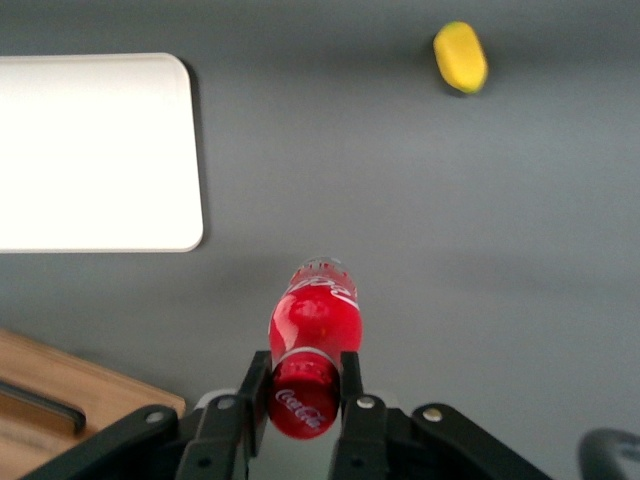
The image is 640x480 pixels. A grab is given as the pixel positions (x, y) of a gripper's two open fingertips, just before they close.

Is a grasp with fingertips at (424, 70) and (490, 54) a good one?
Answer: Yes

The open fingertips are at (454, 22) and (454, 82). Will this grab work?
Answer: No

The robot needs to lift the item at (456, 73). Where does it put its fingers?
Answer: [[435, 33], [481, 87]]

